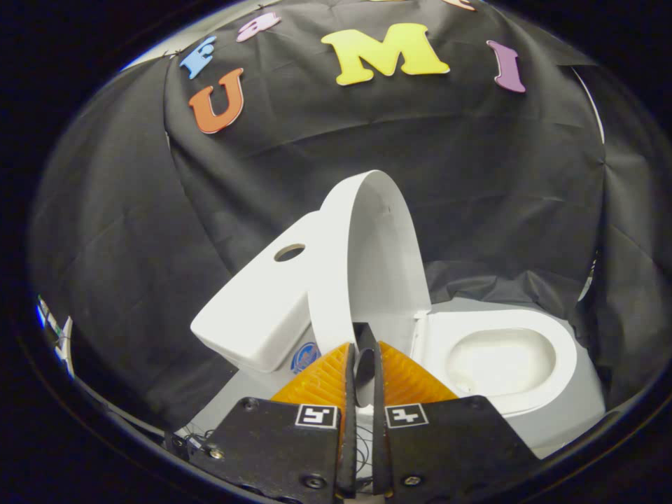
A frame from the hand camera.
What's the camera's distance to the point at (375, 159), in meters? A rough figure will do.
0.75 m.
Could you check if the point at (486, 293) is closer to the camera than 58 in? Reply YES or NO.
YES.
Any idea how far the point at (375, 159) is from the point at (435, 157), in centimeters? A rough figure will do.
22 cm.
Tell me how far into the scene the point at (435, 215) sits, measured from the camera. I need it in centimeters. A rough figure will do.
85 cm.
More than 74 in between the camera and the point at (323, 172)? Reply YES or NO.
NO.
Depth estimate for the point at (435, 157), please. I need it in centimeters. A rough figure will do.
69 cm.
